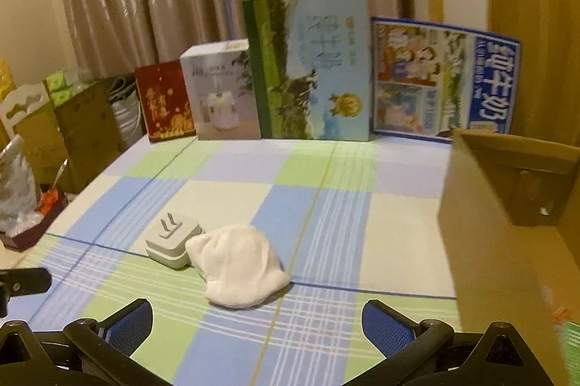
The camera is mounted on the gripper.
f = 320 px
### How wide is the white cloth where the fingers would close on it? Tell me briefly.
roughly 3.1 inches

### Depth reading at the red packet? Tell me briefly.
About 22.7 inches from the camera.

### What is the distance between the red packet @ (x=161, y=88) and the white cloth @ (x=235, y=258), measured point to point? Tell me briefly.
Estimated: 17.0 inches.

